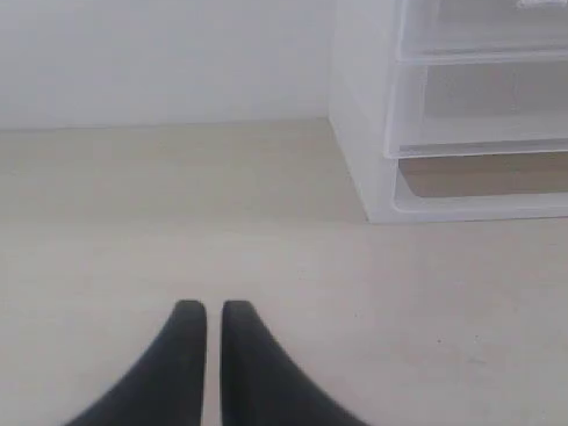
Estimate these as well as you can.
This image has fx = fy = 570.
The arm's lateral step to align the jaws with the drawer near (531, 106) is 10 in right.
